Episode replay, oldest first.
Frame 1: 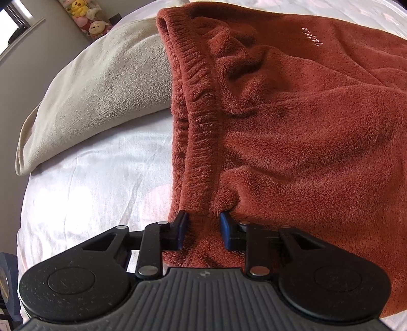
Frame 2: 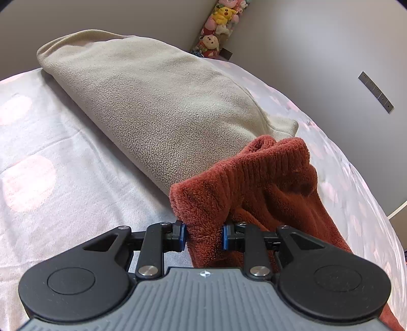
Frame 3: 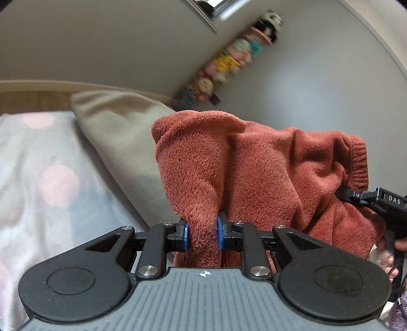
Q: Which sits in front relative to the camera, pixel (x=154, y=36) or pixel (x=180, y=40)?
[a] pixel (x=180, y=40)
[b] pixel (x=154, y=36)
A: [b]
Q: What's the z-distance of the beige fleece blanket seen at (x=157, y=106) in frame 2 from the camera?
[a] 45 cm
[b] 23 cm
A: [b]
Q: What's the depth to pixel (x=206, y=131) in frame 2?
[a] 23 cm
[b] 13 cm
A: [a]
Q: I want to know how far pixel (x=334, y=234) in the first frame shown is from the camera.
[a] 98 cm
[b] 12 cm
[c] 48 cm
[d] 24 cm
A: [b]
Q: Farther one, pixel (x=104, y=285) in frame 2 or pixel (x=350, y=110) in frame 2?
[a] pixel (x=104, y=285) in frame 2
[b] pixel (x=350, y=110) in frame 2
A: [b]
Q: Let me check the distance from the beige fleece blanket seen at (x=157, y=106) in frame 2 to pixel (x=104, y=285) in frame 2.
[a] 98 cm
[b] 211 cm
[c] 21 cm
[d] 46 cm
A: [c]
